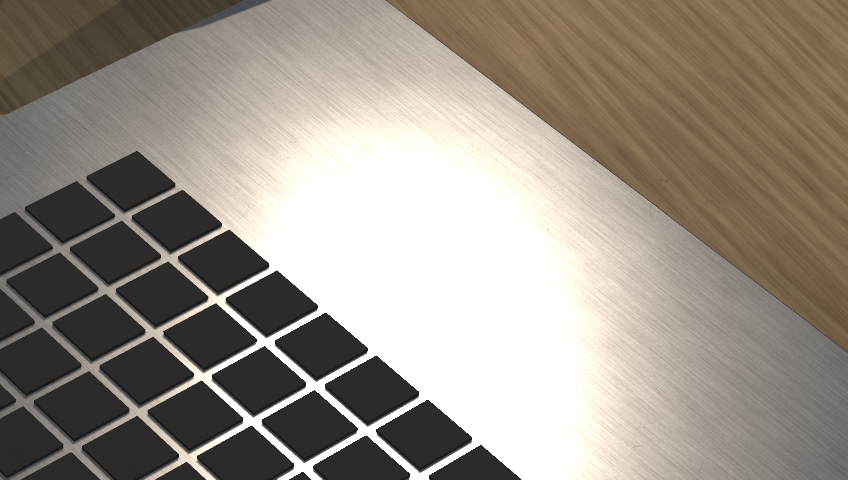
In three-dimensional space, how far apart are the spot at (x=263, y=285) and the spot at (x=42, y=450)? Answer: 3 inches.
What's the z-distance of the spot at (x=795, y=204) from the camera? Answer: 34 inches.
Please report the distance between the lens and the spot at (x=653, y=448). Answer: 31 inches.
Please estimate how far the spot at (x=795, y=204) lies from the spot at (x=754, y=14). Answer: 3 inches.
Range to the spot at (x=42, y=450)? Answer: 30 inches.
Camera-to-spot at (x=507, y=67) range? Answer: 36 inches.
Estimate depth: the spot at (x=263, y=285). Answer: 32 inches.
